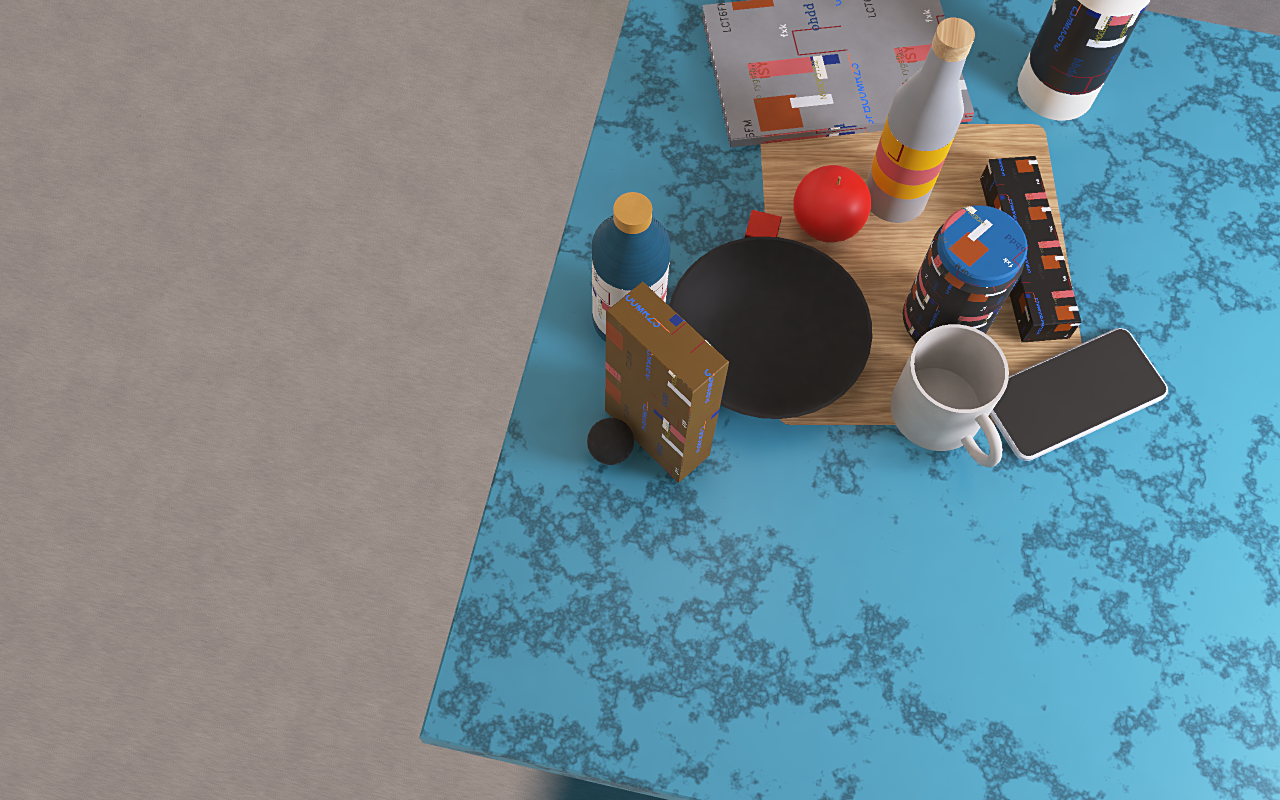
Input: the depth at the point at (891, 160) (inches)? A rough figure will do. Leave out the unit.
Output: 45
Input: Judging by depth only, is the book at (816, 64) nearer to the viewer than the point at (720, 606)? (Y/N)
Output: N
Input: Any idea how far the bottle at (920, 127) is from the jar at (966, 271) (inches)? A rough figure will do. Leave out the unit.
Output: 5
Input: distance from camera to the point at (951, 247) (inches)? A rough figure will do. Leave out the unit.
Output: 41
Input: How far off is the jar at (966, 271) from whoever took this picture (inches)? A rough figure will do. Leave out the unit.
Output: 41
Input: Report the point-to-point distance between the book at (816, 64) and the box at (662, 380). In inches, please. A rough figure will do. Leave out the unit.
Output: 18
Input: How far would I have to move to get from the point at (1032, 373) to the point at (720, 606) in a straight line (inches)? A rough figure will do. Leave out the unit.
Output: 14
